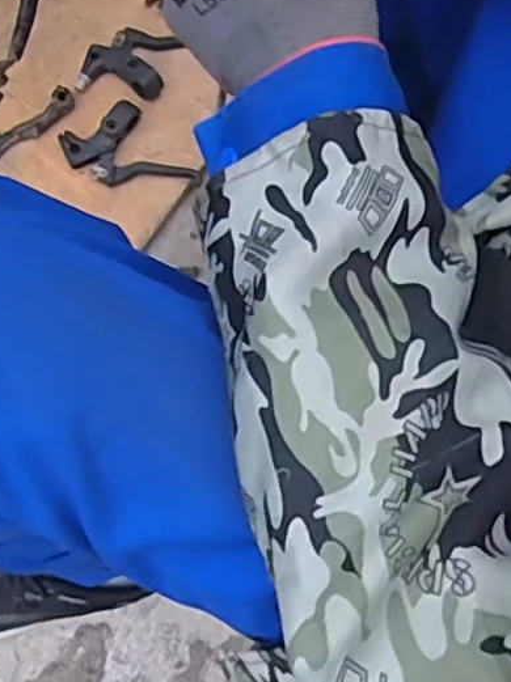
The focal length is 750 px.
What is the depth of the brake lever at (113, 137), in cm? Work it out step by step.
Opposite edges: (72, 168), (194, 169)
Real size ≈ 12.6 cm
Size in pixels = √((194 - 72)² + (169 - 168)²) = 122 px
Distance = focal length × real size / size in pixels = 750 × 12.6 / 122 = 77.5 cm
